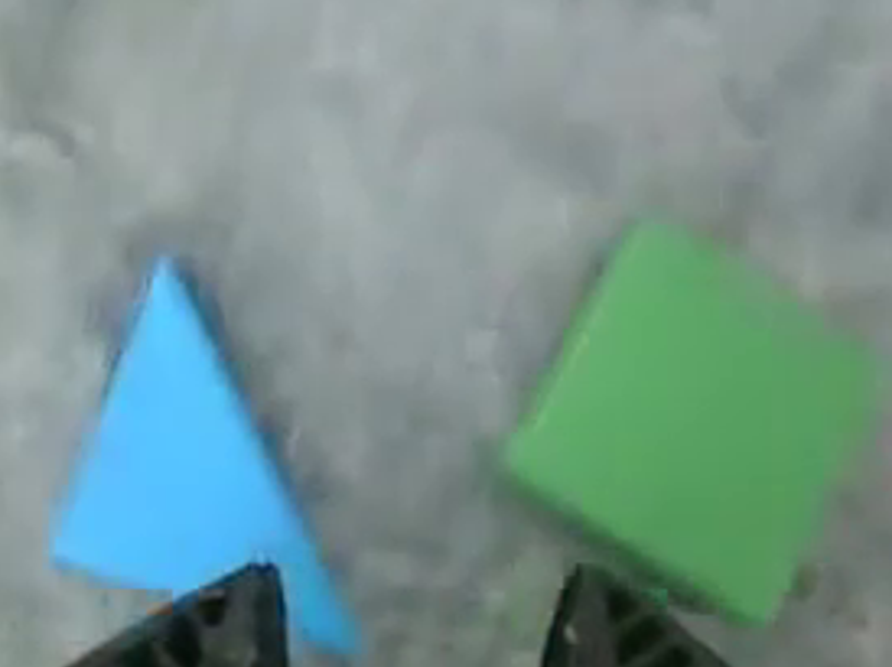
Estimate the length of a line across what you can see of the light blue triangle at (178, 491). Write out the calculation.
Real span ≈ 2.5 cm
Edge pixels: (51, 553), (268, 449)
Apparent span = √((268 - 51)² + (553 - 449)²) = 241 px
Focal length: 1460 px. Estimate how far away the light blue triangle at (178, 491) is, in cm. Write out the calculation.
Distance from the camera = focal length × real span / apparent span = 1460 × 2.5 / 241 = 15.1 cm
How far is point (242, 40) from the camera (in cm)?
17.2
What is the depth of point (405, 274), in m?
0.172
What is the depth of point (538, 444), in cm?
16.3
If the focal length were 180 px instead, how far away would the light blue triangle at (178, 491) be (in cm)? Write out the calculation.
Distance from the camera = focal length × real span / apparent span = 180 × 2.5 / 241 = 1.9 cm
